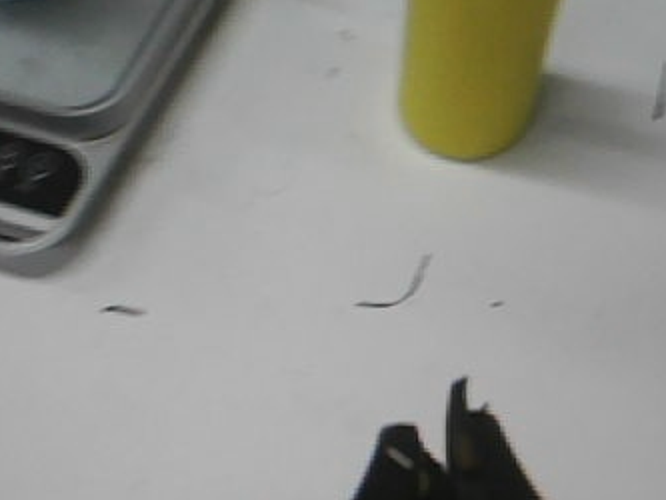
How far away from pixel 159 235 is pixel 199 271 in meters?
0.03

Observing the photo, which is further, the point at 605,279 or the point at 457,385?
the point at 605,279

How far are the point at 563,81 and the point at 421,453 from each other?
1.276ft

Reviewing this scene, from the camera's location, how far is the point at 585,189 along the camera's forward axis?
1.413 feet

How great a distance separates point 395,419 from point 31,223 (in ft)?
0.53

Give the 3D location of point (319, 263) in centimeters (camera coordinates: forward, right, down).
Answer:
(41.1, -0.6, 0.5)

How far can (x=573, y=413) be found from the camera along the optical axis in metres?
0.37

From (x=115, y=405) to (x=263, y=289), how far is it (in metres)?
0.07

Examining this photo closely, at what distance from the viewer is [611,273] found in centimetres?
40.7

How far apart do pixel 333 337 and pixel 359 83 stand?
0.14m

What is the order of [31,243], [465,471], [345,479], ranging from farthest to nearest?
[31,243]
[345,479]
[465,471]

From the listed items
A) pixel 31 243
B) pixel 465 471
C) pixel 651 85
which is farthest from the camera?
pixel 651 85

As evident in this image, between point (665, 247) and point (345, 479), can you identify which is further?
point (665, 247)

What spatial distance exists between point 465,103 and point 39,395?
0.20 meters

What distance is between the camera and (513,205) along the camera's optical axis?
0.43 m

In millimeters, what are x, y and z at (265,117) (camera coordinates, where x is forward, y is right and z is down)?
(452, -31, -61)

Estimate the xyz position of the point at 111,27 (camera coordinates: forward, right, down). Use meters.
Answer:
(0.431, -0.094, -0.095)

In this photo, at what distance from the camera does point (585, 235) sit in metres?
0.42

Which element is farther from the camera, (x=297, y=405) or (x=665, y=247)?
(x=665, y=247)

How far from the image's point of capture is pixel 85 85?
41.4 cm

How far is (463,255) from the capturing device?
0.41m

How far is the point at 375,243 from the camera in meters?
0.41

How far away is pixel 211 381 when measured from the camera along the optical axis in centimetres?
38.2
